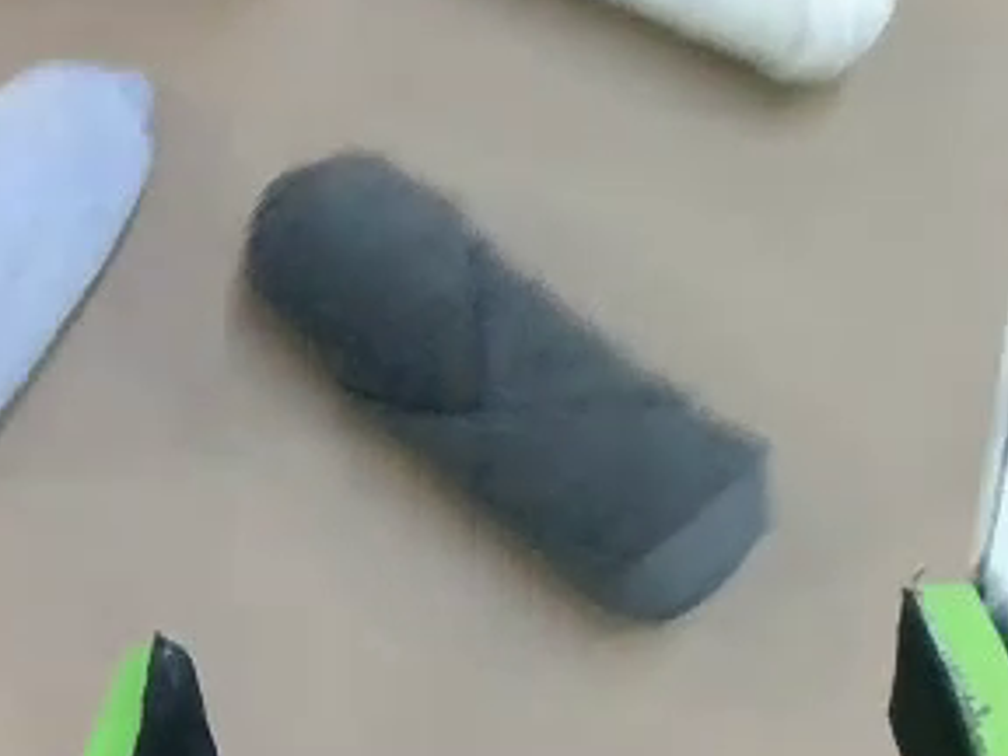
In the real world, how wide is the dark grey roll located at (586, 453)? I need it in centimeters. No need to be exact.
Approx. 7 centimeters.
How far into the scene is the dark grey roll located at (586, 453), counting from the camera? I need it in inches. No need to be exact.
Approx. 17 inches.
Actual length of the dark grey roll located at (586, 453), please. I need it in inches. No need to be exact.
Approx. 8 inches.
